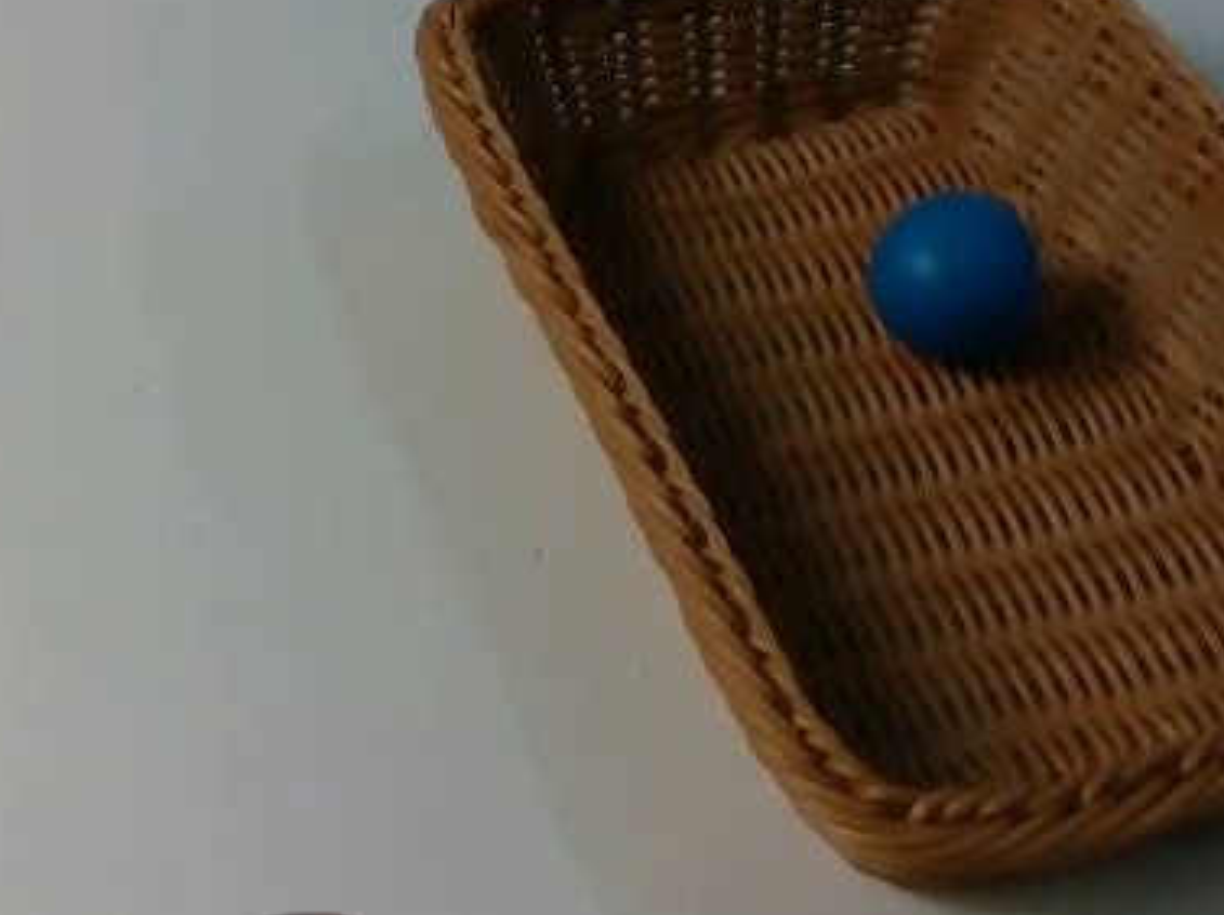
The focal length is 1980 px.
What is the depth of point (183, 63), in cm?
63.8
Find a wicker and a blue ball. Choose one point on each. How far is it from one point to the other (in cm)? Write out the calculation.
Wicker: at (1118, 588), depth ≈ 48.9 cm
Blue ball: at (952, 264), depth ≈ 51.3 cm
Offset in the image plane ≈ 8.9 cm
Depth offset = 51.3 − 48.9 = 2.4 cm
Straight-line distance = √(offset in the image plane² + depth offset²) = √(8.9² + 2.4²) = 9.2 cm
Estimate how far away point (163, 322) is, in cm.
55.9
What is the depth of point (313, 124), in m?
0.62
